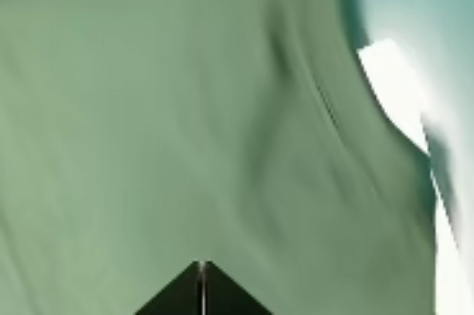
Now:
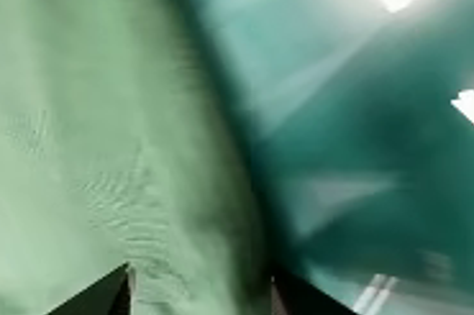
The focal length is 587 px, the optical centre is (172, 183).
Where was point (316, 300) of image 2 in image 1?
on the gripper
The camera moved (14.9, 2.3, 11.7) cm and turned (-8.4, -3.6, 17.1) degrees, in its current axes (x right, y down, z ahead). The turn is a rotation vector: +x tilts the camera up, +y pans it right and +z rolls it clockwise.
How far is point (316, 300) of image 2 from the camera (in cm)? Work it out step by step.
Match in image 1: it moves with the camera, so can't triangulate
Estimated depth ≈ 16.0 cm
